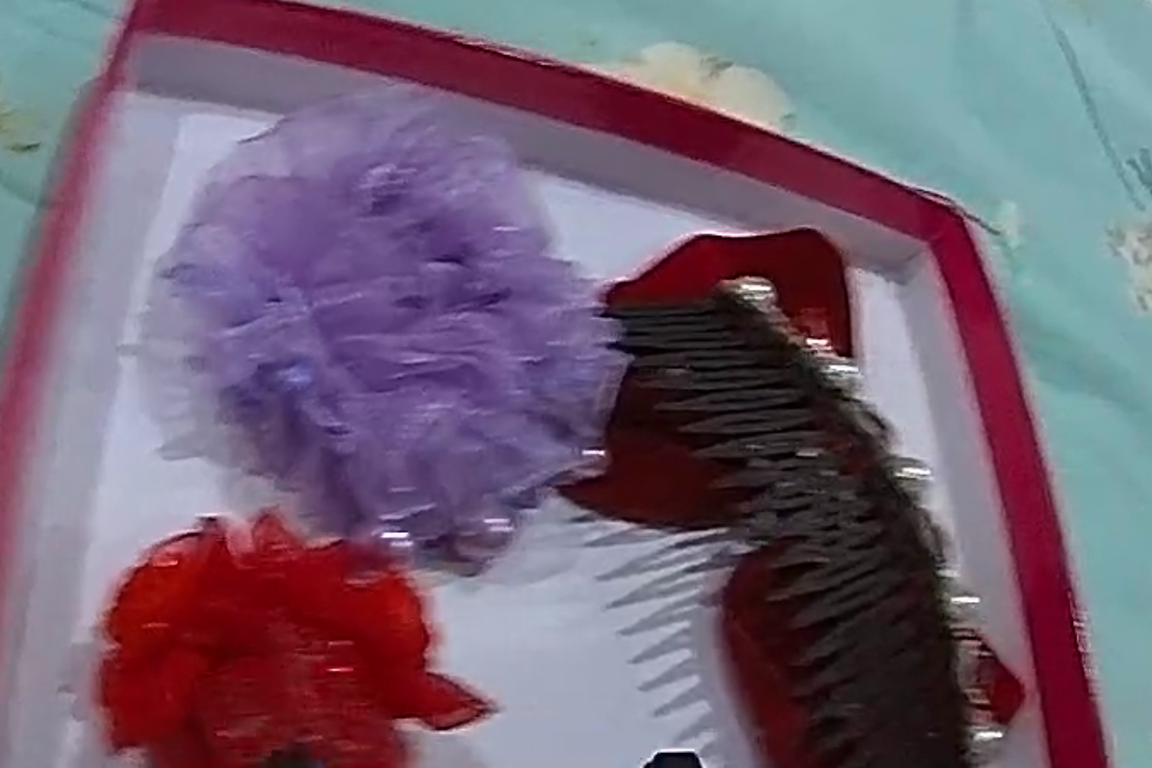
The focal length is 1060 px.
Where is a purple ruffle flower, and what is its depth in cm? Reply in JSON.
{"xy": [388, 325], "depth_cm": 17.3}
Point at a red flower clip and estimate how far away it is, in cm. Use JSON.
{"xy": [260, 666], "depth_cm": 13.8}
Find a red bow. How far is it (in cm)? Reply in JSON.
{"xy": [794, 270], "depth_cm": 22.3}
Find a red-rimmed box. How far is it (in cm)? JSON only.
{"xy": [1023, 487], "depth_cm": 22.2}
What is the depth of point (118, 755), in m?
0.15
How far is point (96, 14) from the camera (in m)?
0.20
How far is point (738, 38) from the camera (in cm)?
26.8
